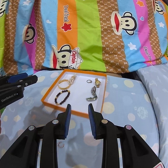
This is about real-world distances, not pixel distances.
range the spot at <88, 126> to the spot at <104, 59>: 36.6cm.
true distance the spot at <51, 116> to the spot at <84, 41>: 43.3cm.
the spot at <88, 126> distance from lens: 20.9cm.
